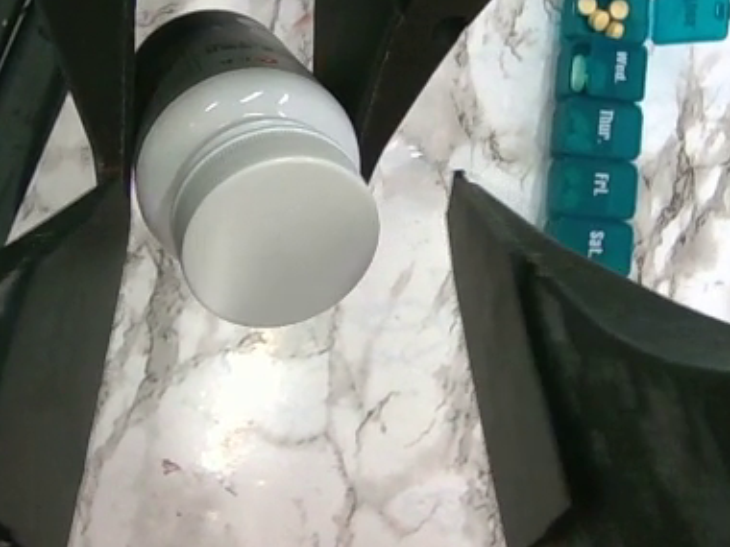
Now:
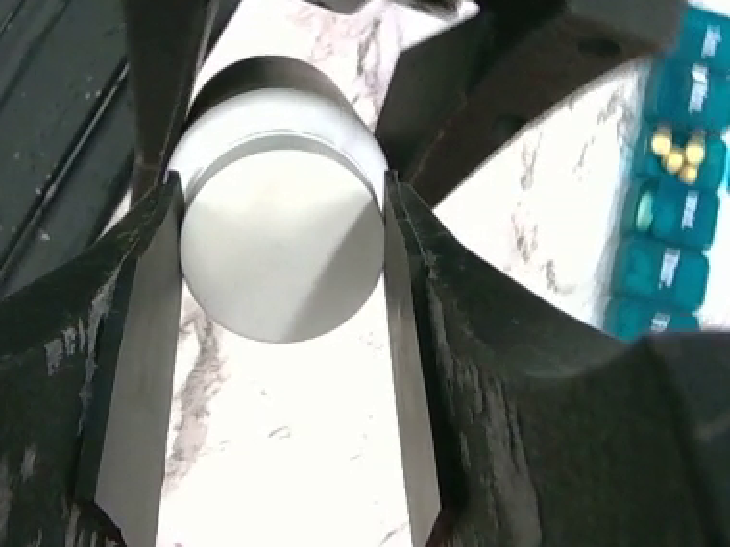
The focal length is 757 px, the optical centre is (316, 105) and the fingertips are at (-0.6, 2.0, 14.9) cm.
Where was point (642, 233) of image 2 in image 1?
[577, 93]
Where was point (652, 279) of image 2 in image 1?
[590, 136]
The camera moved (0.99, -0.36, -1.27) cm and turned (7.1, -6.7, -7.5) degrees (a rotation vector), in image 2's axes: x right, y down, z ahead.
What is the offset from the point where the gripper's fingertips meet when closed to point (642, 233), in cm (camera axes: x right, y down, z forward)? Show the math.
Match in image 1: (577, 93)
Lens distortion: small
Without the rotation = (577, 93) rotated by (-7.1, 6.7, 7.5) degrees = (676, 231)
Parallax in x = 676 - 642 = 34 px
Pixels from centre = 676 - 316 = 360 px
Depth = (focal length · move right - pixels from centre · move ahead) / parallax = (757 · 0.99 - 360 · (-1.27)) / 34 = (749.43 - (-457.2)) / 34 = 1206.63 / 34 = 35.5 cm
Right of the camera ≈ 15.5 cm
Down from the camera ≈ 6.1 cm
Offset = (right, down, depth) - fingertips = (15.5, 6.1, 35.5) - (-0.6, 2.0, 14.9) = (16.1, 4.1, 20.6) cm
Is that point where the fingertips would close? no
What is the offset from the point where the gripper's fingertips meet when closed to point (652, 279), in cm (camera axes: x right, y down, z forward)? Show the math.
Match in image 1: (590, 136)
Lens distortion: small
Without the rotation = (590, 136) rotated by (-7.1, 6.7, 7.5) degrees = (687, 279)
Parallax in x = 687 - 652 = 35 px
Pixels from centre = 687 - 316 = 371 px
Depth = (focal length · move right - pixels from centre · move ahead) / parallax = (757 · 0.99 - 371 · (-1.27)) / 35 = (749.43 - (-471.17)) / 35 = 1220.6 / 35 = 34.9 cm
Right of the camera = (x - centre x) · depth / focal length = (652 - 316) · 34.9 / 757 = 15.5 cm
Down from the camera = (y - centre y) · depth / focal length = (279 - 105) · 34.9 / 757 = 8.0 cm
Offset = (right, down, depth) - fingertips = (15.5, 8.0, 34.9) - (-0.6, 2.0, 14.9) = (16.1, 6.0, 20.0) cm
Is that point where the fingertips would close? no
